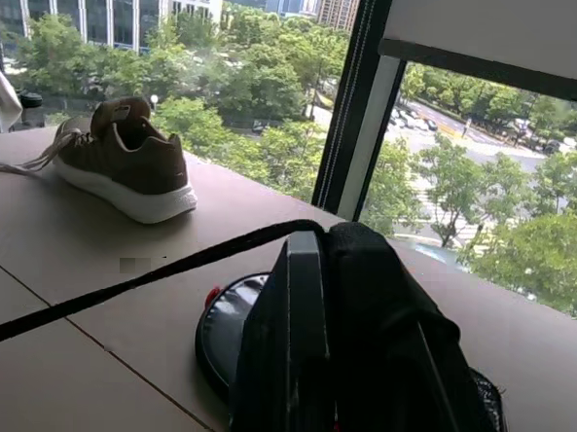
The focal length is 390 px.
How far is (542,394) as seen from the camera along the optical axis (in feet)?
1.27

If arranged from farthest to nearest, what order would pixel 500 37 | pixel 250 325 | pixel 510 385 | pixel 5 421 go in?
1. pixel 500 37
2. pixel 510 385
3. pixel 5 421
4. pixel 250 325

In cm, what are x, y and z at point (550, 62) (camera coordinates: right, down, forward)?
(45.5, -26.7, 66.6)

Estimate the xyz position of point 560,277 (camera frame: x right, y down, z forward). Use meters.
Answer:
(0.675, 0.153, 0.958)

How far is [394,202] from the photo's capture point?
1.08 meters

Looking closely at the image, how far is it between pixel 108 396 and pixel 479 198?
0.95m

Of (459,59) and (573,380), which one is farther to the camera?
(459,59)

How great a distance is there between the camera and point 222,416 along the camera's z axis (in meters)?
0.30

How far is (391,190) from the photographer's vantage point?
1078mm

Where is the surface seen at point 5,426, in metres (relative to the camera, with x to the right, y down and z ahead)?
(-0.188, 0.140, 0.255)

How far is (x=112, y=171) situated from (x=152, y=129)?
75mm

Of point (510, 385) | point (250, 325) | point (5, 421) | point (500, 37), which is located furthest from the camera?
point (500, 37)

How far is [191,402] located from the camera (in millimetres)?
300

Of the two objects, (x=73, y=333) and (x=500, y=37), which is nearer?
(x=73, y=333)

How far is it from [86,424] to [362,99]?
2.652 feet

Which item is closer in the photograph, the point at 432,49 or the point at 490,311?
the point at 490,311

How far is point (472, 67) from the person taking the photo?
718 mm

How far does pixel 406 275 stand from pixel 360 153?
94.2 cm

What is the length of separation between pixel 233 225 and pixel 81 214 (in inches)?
7.54

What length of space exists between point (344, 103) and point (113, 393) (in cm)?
79.2

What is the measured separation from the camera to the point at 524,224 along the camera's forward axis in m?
0.96

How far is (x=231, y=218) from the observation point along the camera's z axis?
0.56 meters

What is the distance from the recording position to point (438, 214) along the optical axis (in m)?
1.04
